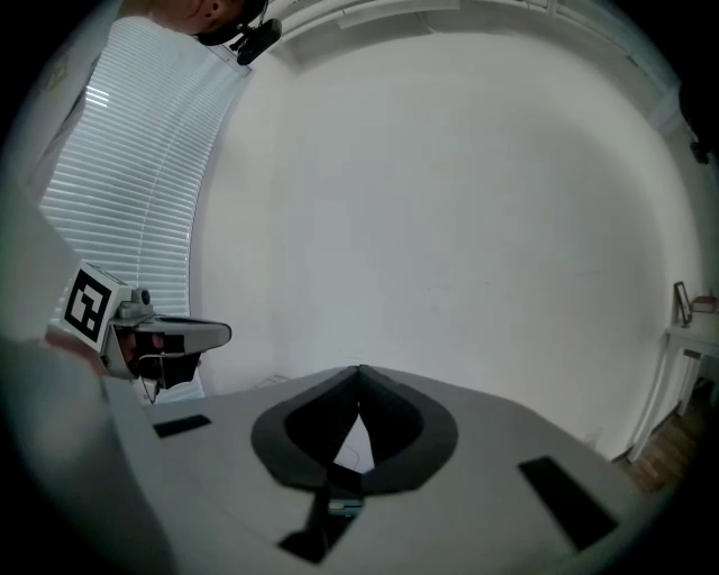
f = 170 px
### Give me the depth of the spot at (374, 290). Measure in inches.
Around 19.2 inches.

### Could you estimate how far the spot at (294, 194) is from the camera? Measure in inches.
Around 23.8 inches.

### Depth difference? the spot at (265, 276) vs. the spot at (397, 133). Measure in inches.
Around 7.0 inches.

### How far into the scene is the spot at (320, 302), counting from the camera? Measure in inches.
Around 21.7 inches.

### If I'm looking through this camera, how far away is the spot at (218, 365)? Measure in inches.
Around 16.6 inches.

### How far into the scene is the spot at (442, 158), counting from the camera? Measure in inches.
Around 16.4 inches.

